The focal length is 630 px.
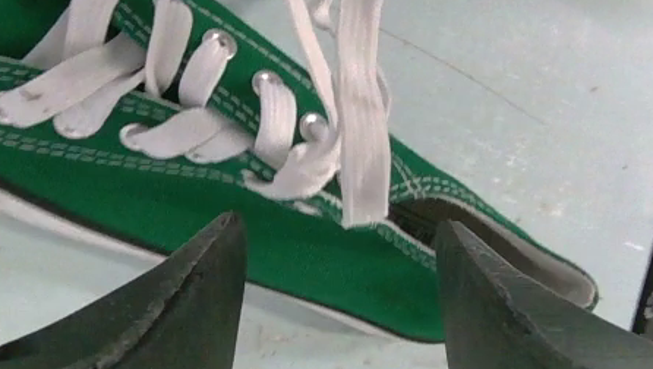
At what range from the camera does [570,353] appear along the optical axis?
73mm

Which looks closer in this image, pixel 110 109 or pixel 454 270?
pixel 454 270

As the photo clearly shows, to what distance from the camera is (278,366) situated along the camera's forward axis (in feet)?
0.81

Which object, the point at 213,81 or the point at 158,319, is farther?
the point at 213,81

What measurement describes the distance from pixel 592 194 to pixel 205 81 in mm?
221

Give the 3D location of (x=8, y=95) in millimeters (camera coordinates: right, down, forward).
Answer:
(-79, -22, 158)

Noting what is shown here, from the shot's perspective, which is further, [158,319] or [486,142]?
[486,142]

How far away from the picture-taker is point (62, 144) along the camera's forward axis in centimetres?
17.2

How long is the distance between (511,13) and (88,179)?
7.88 inches

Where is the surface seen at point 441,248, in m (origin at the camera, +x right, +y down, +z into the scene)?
(0.025, 0.014, 0.136)

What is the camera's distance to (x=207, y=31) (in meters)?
0.17

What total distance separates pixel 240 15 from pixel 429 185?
3.84 inches

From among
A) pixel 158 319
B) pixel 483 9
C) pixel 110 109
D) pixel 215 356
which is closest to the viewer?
pixel 158 319

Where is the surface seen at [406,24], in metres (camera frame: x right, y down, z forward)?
(0.034, -0.067, 0.261)

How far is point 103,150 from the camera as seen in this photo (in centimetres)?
17.2

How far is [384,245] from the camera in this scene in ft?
0.66

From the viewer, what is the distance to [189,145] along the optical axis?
166 millimetres

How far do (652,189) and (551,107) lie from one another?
8.2cm

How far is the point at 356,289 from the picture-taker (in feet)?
0.70

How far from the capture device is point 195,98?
0.543 ft

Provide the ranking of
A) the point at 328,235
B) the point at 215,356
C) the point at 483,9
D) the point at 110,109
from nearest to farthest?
1. the point at 215,356
2. the point at 110,109
3. the point at 328,235
4. the point at 483,9

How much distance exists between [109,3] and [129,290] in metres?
0.09

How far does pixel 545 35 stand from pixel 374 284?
0.16 m
